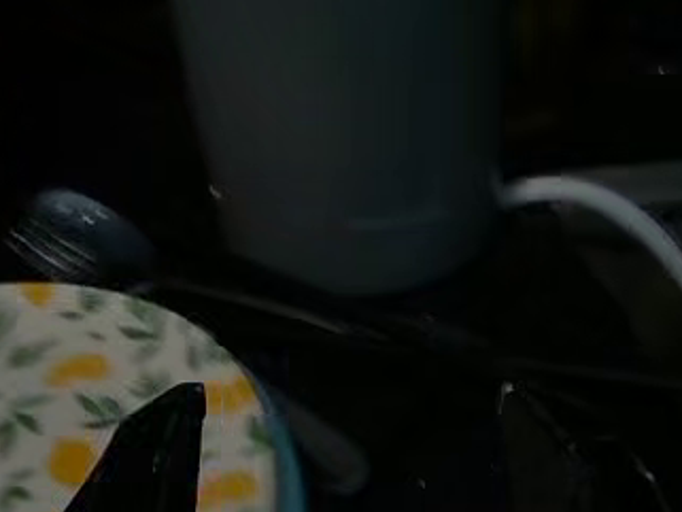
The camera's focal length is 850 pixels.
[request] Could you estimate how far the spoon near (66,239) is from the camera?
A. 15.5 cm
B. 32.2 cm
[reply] B
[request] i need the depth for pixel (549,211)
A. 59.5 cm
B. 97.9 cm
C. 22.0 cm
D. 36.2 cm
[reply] D
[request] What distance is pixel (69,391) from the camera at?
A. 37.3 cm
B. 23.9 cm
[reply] B
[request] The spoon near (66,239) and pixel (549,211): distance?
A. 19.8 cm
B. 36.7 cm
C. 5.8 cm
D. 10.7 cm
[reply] A
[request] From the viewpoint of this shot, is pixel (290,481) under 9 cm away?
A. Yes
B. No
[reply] B
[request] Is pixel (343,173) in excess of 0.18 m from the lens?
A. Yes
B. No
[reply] A
